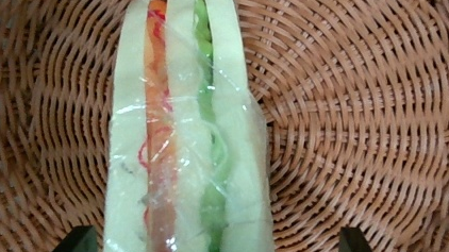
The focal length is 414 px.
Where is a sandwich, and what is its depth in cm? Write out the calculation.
Position in the image: (187, 192)
Endpoints: (108, 167), (267, 167)
Size in the image = 267 - 108 = 159 px
True size ≈ 5.3 cm
Distance from the camera = focal length × true size / size in the image = 414 × 5.3 / 159 = 13.8 cm
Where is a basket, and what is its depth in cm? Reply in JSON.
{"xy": [419, 53], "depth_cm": 19.0}
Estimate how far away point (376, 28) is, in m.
0.19
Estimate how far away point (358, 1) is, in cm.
19.1
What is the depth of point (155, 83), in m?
0.14
